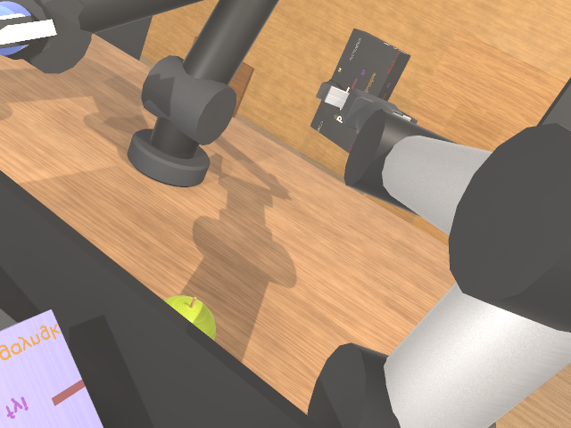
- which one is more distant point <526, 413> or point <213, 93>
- point <526, 413>
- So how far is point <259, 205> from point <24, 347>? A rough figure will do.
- approx. 52 cm
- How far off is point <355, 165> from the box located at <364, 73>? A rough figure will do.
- approx. 25 cm
